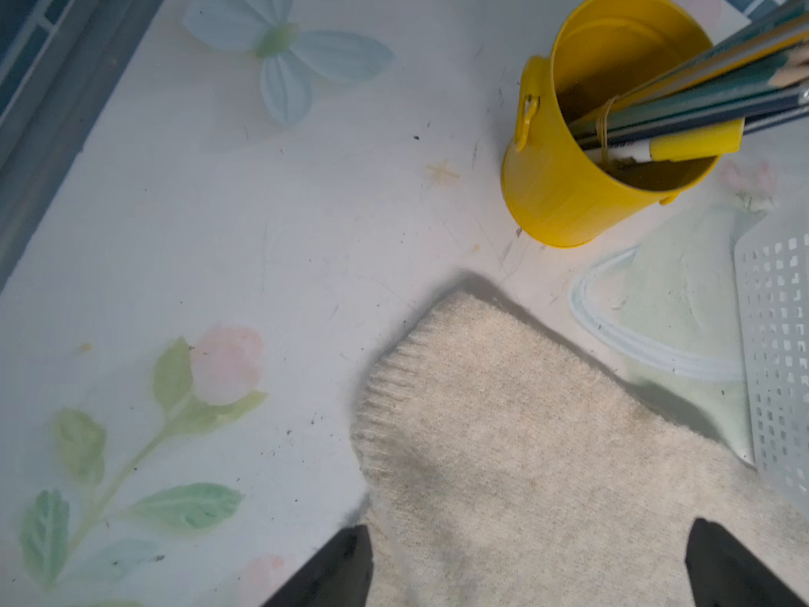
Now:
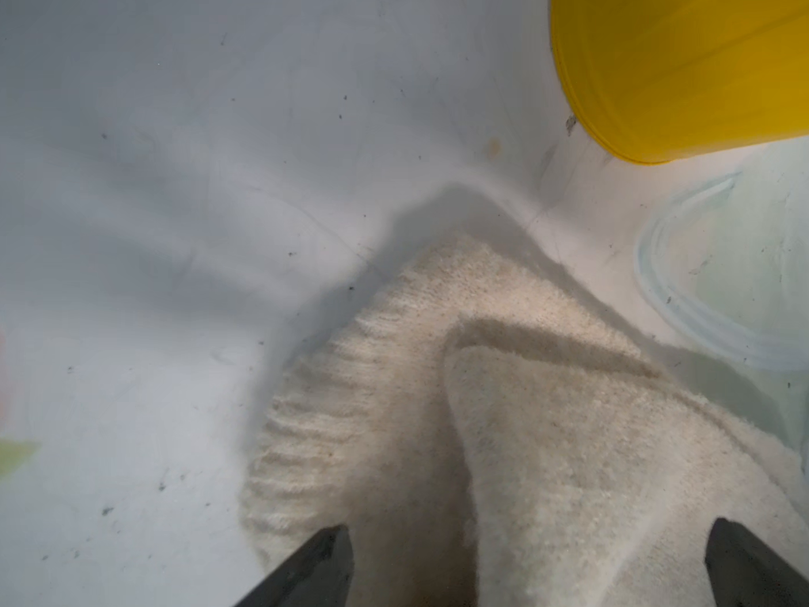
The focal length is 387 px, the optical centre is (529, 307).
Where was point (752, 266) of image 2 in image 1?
[663, 303]
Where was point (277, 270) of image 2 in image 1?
[372, 313]
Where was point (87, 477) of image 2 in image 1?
[284, 413]
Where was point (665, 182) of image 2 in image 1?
[583, 255]
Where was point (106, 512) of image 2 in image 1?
[288, 432]
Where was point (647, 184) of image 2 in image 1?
[571, 257]
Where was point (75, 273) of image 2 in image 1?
[294, 315]
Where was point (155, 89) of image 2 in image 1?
[331, 239]
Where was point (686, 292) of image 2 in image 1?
[612, 321]
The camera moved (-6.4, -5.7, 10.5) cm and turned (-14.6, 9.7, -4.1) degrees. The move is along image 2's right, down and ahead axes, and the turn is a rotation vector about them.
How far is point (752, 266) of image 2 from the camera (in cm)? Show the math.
In image 1: (663, 303)
Lens distortion: small
With the camera's turn undone = (663, 303) rotated by (14.6, -9.7, 4.1) degrees = (599, 212)
Disparity in x = 599 − 752 = -153 px
Pixels from centre = 599 − 529 = 70 px
Depth = (focal length × move right − pixels from centre × move ahead) ÷ disparity = (387 × (-6.4) − 70 × 10.5) ÷ (-153) = (-2476.8 − 735) ÷ (-153) = -3211.8 ÷ (-153) = 21.0 cm
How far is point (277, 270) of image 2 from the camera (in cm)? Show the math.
In image 1: (372, 313)
Lens distortion: small
With the camera's turn undone = (372, 313) rotated by (14.6, -9.7, 4.1) degrees = (285, 193)
Disparity in y = 193 − 270 = -77 px
Pixels from centre = 193 − 307 = -114 px
Depth = (focal length × move down − pixels from centre × move ahead) ÷ disparity = (387 × (-5.7) − (-114) × 10.5) ÷ (-77) = (-2205.9 − (-1197)) ÷ (-77) = -1008.9 ÷ (-77) = 13.1 cm
